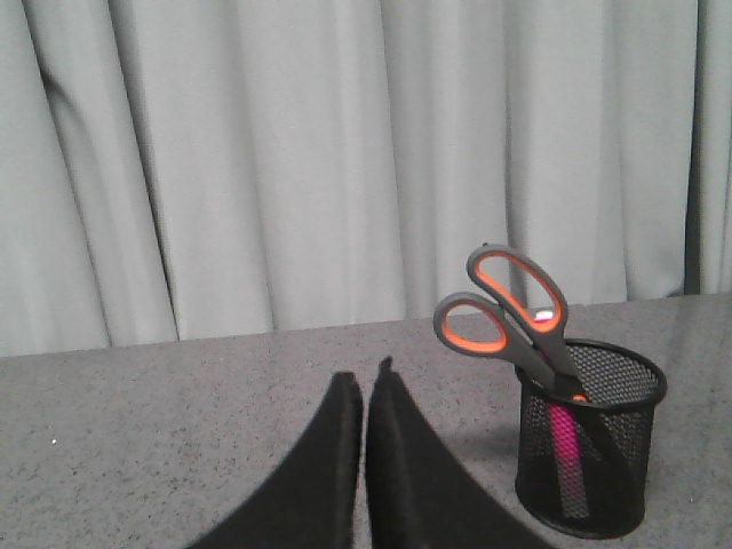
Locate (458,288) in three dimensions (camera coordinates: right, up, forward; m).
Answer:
(0.109, -0.044, 0.674)

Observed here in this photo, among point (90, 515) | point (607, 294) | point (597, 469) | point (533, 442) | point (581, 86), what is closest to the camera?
point (597, 469)

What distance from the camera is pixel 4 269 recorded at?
1.927ft

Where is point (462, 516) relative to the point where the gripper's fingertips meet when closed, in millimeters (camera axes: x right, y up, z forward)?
(12, 2, -50)

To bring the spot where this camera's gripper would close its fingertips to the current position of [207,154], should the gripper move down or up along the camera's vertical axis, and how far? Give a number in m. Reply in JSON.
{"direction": "up", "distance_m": 0.132}

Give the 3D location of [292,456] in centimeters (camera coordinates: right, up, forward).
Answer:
(-1.1, -2.9, 8.0)

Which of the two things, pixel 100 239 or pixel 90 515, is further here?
pixel 100 239

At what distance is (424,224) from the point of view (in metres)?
0.667

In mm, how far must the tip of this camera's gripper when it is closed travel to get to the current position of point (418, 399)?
405

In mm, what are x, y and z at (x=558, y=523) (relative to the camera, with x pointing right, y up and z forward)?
(119, -169, 354)

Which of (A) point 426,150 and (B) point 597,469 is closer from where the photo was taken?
(B) point 597,469

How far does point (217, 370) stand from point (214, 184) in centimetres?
19.0

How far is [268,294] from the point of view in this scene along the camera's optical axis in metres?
0.654

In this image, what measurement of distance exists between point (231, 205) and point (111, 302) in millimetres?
172

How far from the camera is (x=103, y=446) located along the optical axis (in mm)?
456

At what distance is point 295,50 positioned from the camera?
1.945 feet

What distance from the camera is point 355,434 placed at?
8.6cm

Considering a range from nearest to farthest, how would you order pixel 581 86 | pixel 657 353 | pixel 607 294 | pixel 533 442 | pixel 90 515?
pixel 533 442 < pixel 90 515 < pixel 657 353 < pixel 581 86 < pixel 607 294

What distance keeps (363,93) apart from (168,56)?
19.1 cm

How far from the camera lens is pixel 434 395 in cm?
51.3

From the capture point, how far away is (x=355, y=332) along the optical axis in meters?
0.643

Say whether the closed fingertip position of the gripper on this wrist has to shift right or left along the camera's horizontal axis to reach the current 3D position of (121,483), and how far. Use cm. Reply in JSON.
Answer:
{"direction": "left", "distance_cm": 17.8}

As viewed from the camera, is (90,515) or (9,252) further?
(9,252)

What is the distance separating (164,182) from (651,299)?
1.953 feet

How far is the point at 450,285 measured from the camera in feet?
2.201

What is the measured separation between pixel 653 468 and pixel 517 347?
15.8cm

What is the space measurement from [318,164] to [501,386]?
30.2 centimetres
